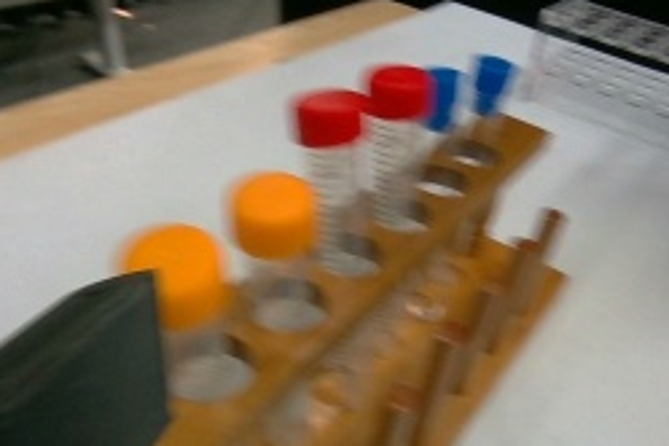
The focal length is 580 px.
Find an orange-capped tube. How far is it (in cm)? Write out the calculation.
Location: (272, 200)
Edges: (271, 172), (282, 330)
Size in pixels = sqrt((282 - 271)**2 + (330 - 172)**2) = 158 px
True size ~ 4.3 cm
Distance from the camera = focal length * true size / size in pixels = 580 * 4.3 / 158 = 15.8 cm
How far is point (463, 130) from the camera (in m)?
0.243
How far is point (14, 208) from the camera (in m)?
0.315
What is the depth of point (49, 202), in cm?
32.2
